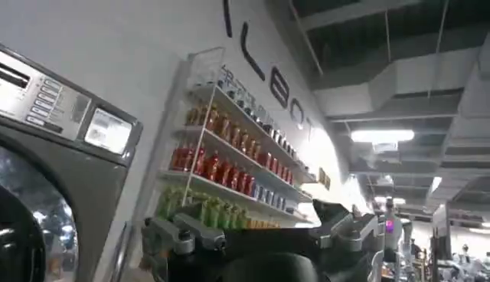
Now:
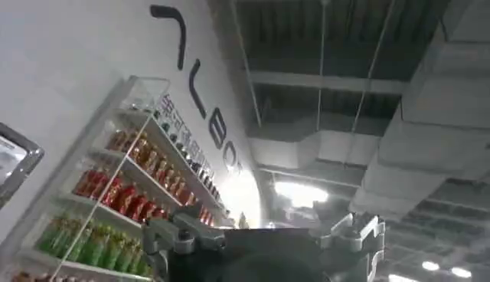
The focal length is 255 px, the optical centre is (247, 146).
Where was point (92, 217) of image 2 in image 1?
[189, 186]
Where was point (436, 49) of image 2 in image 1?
out of view
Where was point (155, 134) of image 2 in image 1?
[224, 103]
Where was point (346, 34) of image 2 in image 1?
out of view
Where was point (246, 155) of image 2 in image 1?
[314, 110]
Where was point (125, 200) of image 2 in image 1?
[213, 168]
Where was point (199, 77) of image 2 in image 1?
[250, 39]
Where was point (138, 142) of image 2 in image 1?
[211, 114]
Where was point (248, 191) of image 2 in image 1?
[323, 145]
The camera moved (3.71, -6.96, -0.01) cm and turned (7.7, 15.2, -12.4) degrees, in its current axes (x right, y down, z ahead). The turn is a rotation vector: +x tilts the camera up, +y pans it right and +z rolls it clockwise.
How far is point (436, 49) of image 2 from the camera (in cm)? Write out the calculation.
Match in image 1: out of view, so can't triangulate
Estimated depth ≈ 257.6 cm
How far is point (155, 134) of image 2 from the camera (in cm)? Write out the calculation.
Match in image 1: (224, 103)
Lens distortion: small
With the camera's turn undone = (224, 103) rotated by (-7.7, -15.2, 12.4) degrees = (161, 125)
Disparity in y = 125 - 134 = -9 px, too small to triangulate
Estimated depth ≈ 186.2 cm
